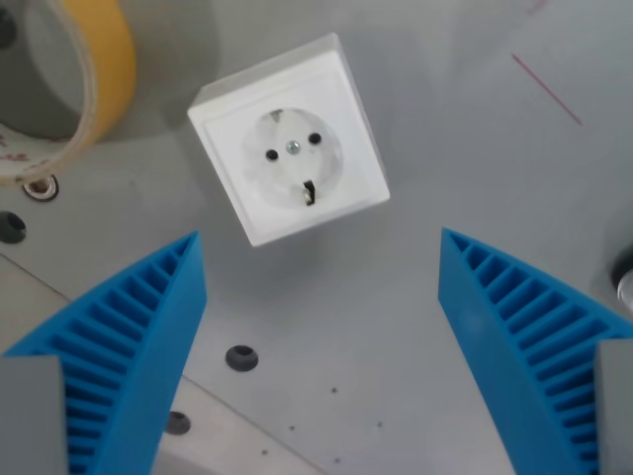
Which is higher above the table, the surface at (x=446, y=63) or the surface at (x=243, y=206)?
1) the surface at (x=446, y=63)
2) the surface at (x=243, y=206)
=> 2
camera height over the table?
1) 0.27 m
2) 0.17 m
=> 1
